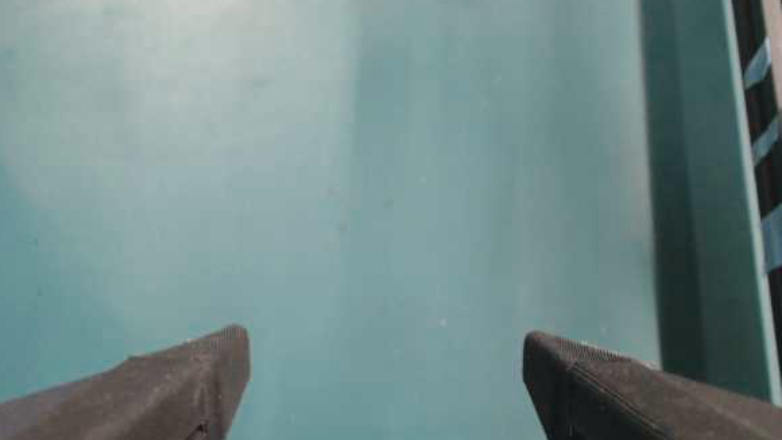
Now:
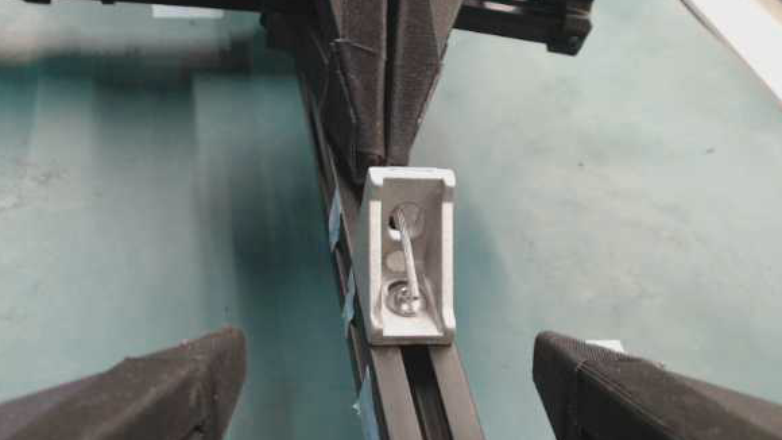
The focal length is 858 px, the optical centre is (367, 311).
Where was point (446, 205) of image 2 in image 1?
out of view
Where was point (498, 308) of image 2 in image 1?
out of view
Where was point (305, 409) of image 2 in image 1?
[705, 215]
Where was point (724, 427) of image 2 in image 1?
on the gripper
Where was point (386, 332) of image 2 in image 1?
out of view
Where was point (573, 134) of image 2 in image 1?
out of view
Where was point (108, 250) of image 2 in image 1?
[552, 55]
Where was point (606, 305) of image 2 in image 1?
out of view
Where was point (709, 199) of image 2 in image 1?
out of view
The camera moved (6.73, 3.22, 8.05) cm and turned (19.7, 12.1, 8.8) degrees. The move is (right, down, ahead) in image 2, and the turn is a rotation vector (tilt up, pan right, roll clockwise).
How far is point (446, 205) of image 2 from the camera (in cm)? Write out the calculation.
Match in image 1: out of view, so can't triangulate
Depth by eye ~ 19.2 cm
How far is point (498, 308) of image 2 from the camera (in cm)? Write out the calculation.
Match in image 1: out of view, so can't triangulate
Depth by eye ~ 25.5 cm
